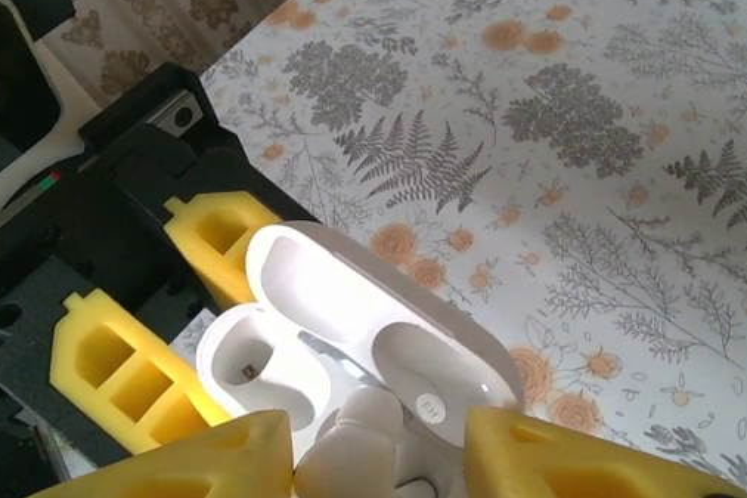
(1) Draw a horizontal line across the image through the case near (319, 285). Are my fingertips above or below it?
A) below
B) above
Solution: A
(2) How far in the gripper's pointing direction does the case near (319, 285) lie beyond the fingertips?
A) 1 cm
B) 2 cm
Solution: B
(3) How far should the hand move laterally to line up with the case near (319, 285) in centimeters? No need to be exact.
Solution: Left 1 cm.
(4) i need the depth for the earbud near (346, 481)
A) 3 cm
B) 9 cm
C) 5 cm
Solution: B
